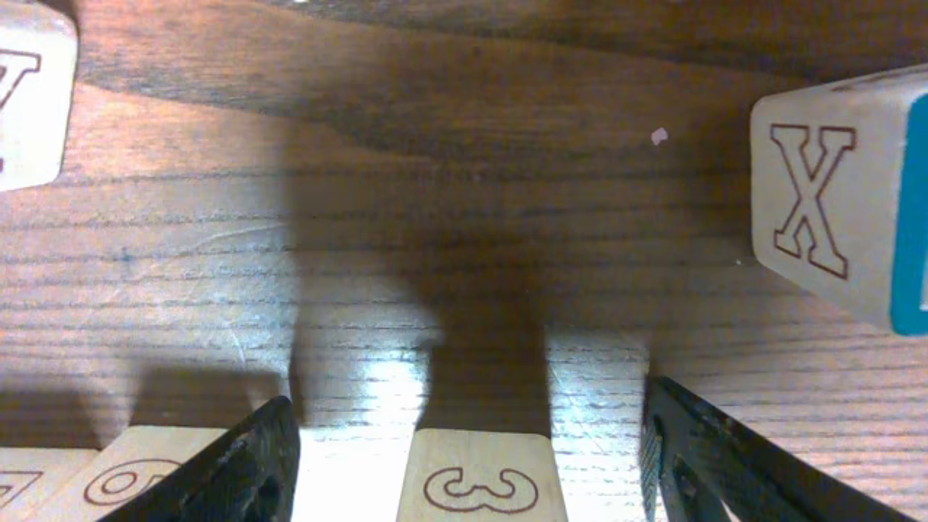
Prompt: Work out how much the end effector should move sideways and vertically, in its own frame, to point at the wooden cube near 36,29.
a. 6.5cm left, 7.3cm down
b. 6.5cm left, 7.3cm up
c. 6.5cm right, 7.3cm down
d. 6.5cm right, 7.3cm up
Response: b

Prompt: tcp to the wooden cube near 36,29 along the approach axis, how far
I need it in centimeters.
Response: 0.8cm

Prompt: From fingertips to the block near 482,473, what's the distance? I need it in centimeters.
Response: 1.0cm

